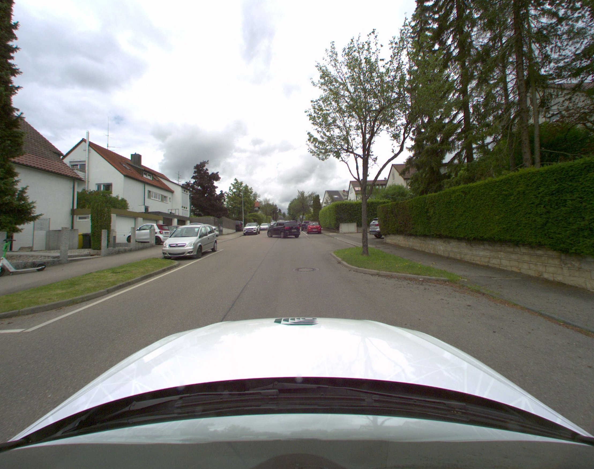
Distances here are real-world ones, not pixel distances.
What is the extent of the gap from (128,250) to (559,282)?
17650 millimetres

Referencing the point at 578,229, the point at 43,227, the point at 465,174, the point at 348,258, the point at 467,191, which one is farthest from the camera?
the point at 43,227

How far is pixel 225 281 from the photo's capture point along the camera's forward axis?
708 cm

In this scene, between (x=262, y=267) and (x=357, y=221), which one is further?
(x=357, y=221)

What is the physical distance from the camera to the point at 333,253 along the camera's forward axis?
36.8ft

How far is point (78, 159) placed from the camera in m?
28.1

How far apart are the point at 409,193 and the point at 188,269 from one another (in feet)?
42.9

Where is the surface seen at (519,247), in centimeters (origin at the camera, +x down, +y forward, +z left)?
(31, 679, -568)

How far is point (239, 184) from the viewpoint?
53067 mm

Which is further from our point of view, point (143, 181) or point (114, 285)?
point (143, 181)

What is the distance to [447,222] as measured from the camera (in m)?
9.10

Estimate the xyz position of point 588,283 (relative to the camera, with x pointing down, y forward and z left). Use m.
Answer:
(0.94, 5.28, -5.71)

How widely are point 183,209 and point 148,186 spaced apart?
7318 mm

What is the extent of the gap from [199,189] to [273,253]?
126 ft

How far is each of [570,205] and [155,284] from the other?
960 centimetres

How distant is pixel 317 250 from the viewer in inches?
535

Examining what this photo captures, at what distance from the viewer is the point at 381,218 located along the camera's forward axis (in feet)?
51.4

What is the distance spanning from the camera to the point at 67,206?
17606 mm

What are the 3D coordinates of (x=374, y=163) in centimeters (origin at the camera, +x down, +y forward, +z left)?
(-293, 1079, -325)

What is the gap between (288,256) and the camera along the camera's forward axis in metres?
11.8

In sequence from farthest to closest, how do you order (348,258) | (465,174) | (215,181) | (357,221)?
(215,181) > (357,221) > (465,174) > (348,258)

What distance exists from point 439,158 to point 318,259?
7.29m

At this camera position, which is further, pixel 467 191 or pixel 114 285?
pixel 467 191
